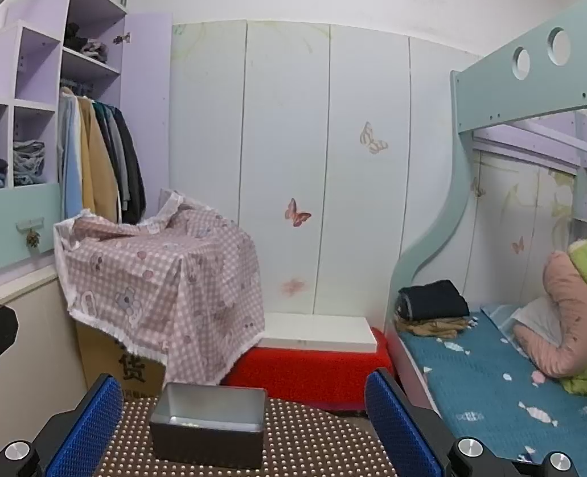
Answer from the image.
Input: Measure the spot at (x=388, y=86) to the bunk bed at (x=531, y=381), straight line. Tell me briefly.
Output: 1.4 meters or so.
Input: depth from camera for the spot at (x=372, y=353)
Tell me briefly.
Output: 1.4 meters.
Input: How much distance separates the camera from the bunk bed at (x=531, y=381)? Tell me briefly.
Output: About 1.1 meters.
